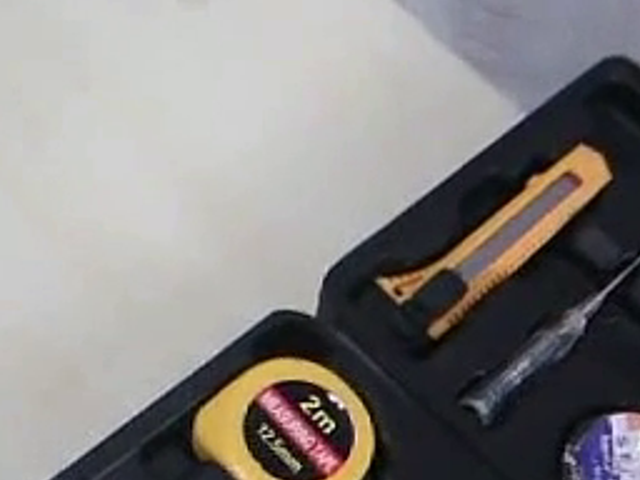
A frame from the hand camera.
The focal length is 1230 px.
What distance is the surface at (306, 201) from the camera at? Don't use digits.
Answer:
Fifty-three centimetres
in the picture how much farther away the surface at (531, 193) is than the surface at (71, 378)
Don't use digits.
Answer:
Eight centimetres
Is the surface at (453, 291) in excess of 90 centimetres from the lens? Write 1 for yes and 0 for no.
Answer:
0
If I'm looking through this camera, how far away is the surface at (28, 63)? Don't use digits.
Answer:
Fifty-four centimetres
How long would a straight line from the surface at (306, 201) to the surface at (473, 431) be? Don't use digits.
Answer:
Thirteen centimetres
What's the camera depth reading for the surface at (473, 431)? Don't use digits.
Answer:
Forty-six centimetres
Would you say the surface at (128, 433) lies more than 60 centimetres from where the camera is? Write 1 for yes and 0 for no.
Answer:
0
